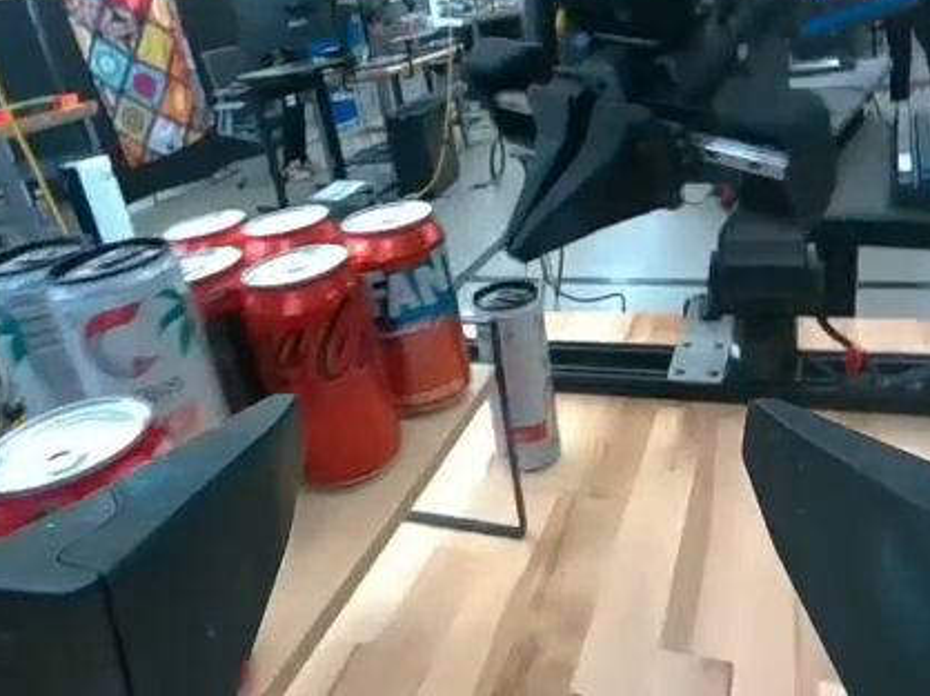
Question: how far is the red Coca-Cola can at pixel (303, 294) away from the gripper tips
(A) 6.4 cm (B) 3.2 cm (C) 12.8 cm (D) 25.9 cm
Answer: (D)

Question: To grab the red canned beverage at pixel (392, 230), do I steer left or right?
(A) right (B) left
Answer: (B)

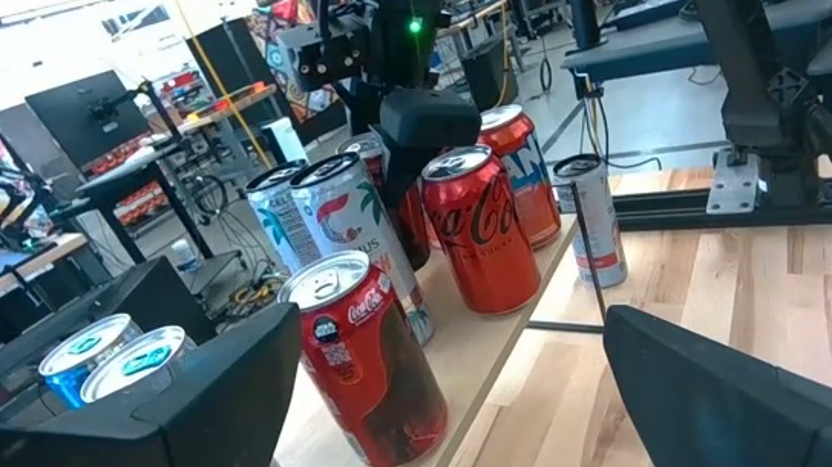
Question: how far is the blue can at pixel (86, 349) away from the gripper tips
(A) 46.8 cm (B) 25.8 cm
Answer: (B)

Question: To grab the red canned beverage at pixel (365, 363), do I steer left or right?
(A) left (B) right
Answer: (A)

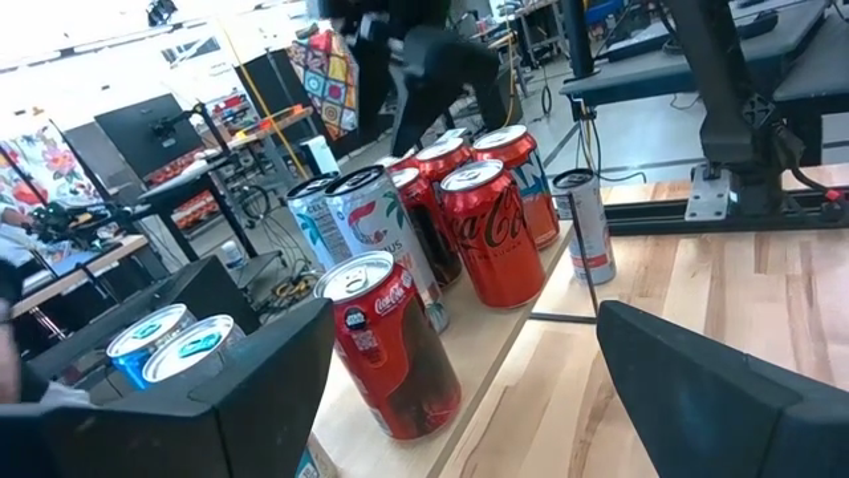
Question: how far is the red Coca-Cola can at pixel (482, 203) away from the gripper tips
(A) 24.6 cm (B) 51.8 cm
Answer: (A)

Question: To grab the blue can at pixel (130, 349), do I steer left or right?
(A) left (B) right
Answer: (A)

